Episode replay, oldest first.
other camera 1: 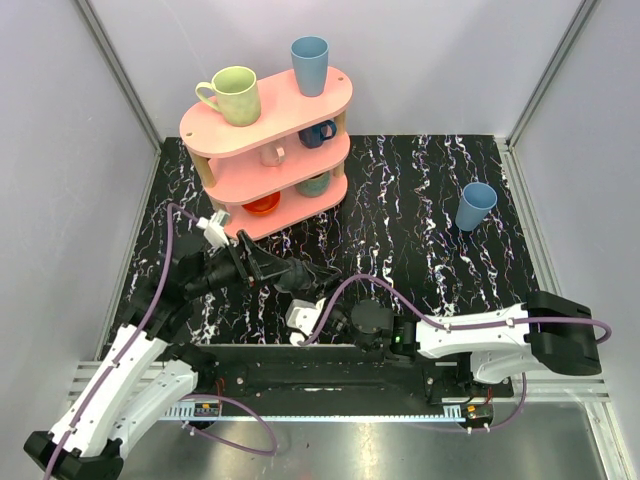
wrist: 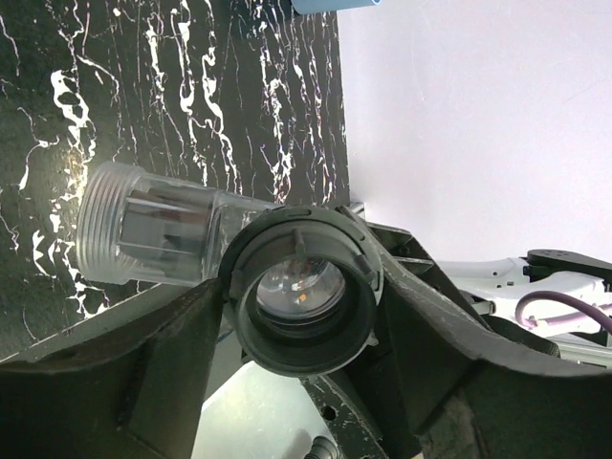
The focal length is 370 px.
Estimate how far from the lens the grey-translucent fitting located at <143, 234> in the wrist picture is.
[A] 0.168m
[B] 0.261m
A
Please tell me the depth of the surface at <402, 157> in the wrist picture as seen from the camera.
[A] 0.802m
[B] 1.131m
A
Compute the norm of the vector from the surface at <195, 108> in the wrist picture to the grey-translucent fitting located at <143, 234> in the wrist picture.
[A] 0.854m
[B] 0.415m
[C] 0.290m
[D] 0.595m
C
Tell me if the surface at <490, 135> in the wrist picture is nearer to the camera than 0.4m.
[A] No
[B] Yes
A
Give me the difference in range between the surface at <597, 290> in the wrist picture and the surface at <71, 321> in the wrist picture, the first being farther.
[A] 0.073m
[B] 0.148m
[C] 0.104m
C
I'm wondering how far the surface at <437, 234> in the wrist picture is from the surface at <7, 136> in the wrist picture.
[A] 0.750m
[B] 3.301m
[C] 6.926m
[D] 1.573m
A
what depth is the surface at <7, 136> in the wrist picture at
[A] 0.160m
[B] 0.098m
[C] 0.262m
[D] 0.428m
C
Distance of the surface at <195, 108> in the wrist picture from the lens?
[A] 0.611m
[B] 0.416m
B
